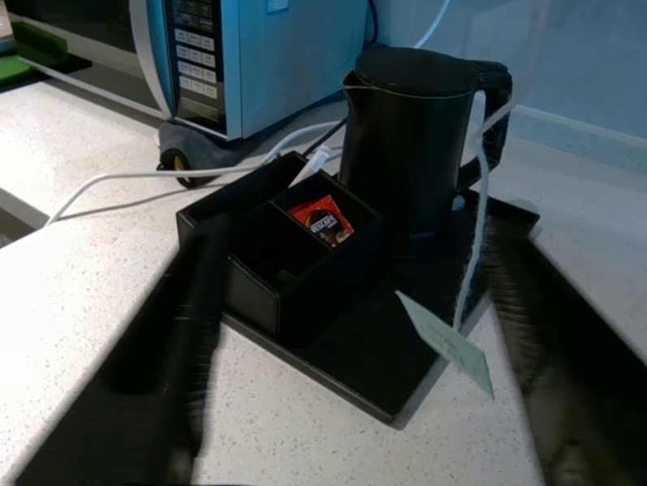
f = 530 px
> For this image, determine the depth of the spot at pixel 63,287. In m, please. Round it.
Around 0.51 m.
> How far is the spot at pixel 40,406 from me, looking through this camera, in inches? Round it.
Around 16 in.
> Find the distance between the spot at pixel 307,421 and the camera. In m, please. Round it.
Around 0.41 m.
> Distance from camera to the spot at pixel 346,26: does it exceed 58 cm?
Yes.
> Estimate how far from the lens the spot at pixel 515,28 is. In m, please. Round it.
Around 0.79 m.
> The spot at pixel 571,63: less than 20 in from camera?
No.
